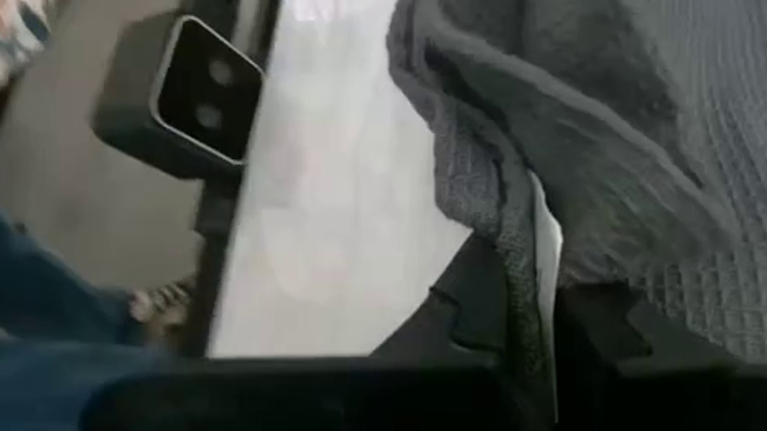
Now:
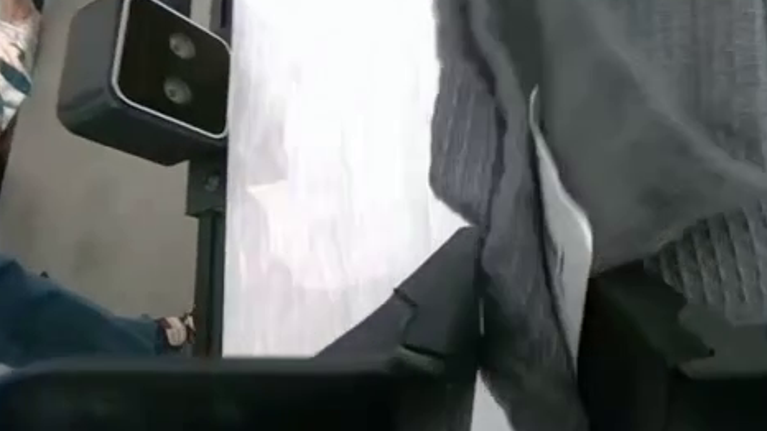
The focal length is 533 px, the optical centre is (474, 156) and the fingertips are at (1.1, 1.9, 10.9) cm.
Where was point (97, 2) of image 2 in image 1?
[151, 20]
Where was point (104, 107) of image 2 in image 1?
[139, 126]
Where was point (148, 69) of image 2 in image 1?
[186, 92]
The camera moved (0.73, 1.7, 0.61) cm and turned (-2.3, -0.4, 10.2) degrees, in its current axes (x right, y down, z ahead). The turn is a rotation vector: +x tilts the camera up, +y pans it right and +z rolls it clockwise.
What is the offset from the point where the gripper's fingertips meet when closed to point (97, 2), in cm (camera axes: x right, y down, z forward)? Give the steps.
Match in image 1: (151, 20)
Lens distortion: small
Corrected for the turn = (151, 20) rotated by (2.3, 0.4, -10.2) degrees = (132, 57)
Parallax in y = 57 - 2 = 55 px
Pixels from centre = 57 - 156 = -99 px
Depth = (focal length · move down - pixels from centre · move ahead) / parallax = (533 · 1.7 - (-99) · 0.61) / 55 = (906.1 - (-60.39)) / 55 = 966.49 / 55 = 17.6 cm
Right of the camera ≈ -12.6 cm
Down from the camera ≈ -5.2 cm
From the fingertips = (right, down, depth) - fingertips = (-12.6, -5.2, 17.6) - (1.1, 1.9, 10.9) = (-13.7, -7.1, 6.7) cm
Would the fingertips close on that exact spot? no
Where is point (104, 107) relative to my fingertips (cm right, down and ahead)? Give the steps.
Match in image 1: (139, 126)
Lens distortion: small
Corrected for the turn = (139, 126) rotated by (2.3, 0.4, -10.2) degrees = (142, 164)
Parallax in y = 164 - 107 = 57 px
Pixels from centre = 164 - 156 = 8 px
Depth = (focal length · move down - pixels from centre · move ahead) / parallax = (533 · 1.7 - 8 · 0.61) / 57 = (906.1 - 4.88) / 57 = 901.22 / 57 = 15.8 cm
Right of the camera = (x - centre x) · depth / focal length = (104 - 474) · 15.8 / 533 = -11.0 cm
Down from the camera = (y - centre y) · depth / focal length = (107 - 156) · 15.8 / 533 = -1.5 cm
From the fingertips = (right, down, depth) - fingertips = (-11.0, -1.5, 15.8) - (1.1, 1.9, 10.9) = (-12.1, -3.4, 4.9) cm
Would the fingertips close on that exact spot? no
